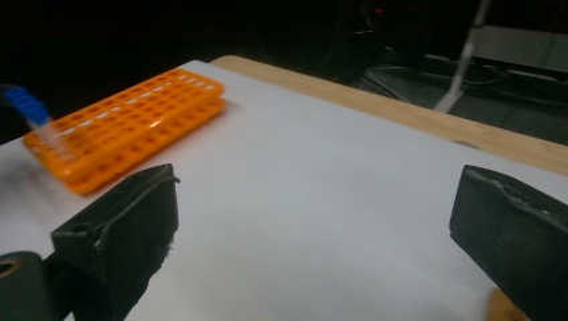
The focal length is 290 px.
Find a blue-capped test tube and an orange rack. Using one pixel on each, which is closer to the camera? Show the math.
Blue-capped test tube: at (26, 103), depth ≈ 27.9 cm
Orange rack: at (117, 131), depth ≈ 36.0 cm
Compare the depths: 27.9 < 36.0
Closer to the camera: blue-capped test tube
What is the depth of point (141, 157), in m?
0.372
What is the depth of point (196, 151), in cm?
39.8
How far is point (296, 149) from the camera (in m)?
0.387
